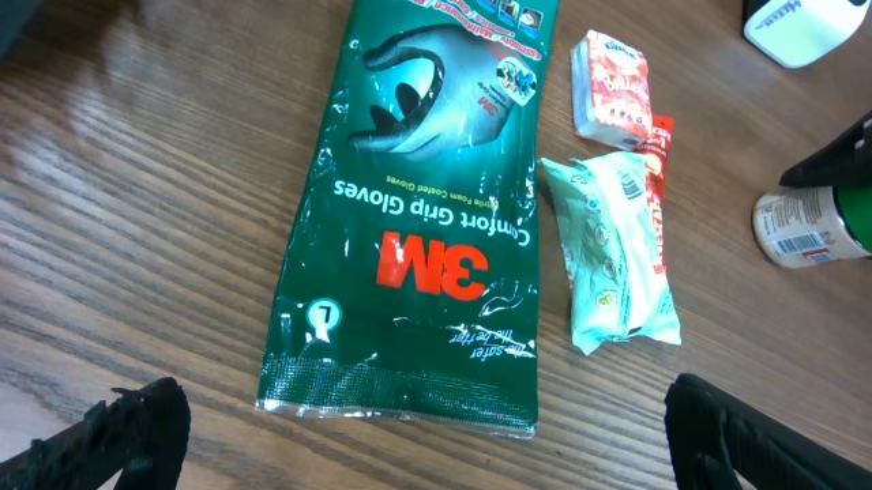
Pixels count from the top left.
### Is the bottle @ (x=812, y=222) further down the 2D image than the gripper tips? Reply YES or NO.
NO

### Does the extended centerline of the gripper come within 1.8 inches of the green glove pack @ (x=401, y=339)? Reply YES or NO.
NO

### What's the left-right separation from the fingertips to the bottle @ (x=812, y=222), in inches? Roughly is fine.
right: 11 inches

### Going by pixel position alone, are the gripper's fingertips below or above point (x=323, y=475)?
above

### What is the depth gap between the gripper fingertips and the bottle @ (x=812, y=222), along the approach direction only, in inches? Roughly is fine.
around 9 inches

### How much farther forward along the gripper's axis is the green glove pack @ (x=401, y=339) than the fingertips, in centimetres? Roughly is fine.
around 10 centimetres

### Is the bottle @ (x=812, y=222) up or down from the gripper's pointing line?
down

